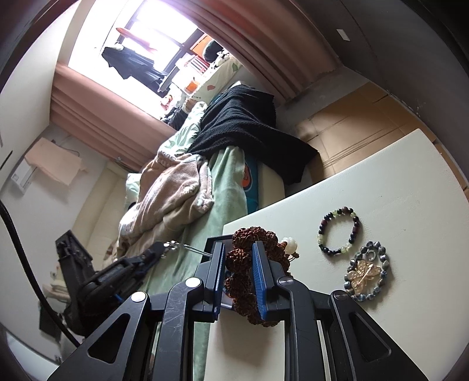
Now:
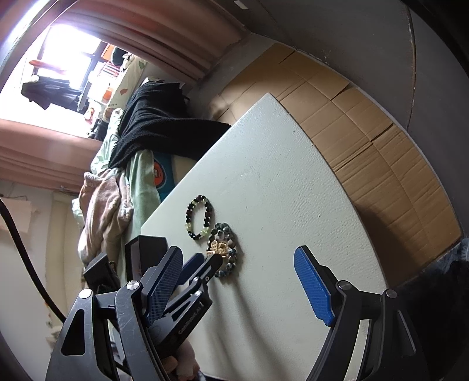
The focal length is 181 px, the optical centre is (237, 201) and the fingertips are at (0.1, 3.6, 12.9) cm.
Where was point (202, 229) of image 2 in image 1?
[345, 245]
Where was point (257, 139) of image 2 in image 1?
[414, 169]
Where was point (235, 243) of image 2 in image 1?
[387, 265]
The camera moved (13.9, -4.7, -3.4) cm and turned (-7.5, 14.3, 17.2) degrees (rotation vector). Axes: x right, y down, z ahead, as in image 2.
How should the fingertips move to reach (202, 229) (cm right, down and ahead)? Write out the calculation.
Match in image 1: (345, 245)
Lens distortion: too large to triangulate
Estimated depth ≈ 25.7 cm
Right of the camera = (x - centre x) × depth / focal length = (202 - 237) × 25.7 / 181 = -5.0 cm
Down from the camera = (y - centre y) × depth / focal length = (229 - 201) × 25.7 / 181 = 4.0 cm
From the fingertips = (right, down, depth) - fingertips = (-5.0, 4.0, 25.7) - (0.1, 3.6, 12.9) = (-5.1, 0.4, 12.8) cm
Between the fingers? no
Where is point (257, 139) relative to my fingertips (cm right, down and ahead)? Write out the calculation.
Match in image 1: (414, 169)
Lens distortion: too large to triangulate
Estimated depth ≈ 21.9 cm
Right of the camera ≈ 2.6 cm
Down from the camera ≈ -7.9 cm
From the fingertips = (right, down, depth) - fingertips = (2.6, -7.9, 21.9) - (0.1, 3.6, 12.9) = (2.5, -11.5, 9.0) cm
Between the fingers? no
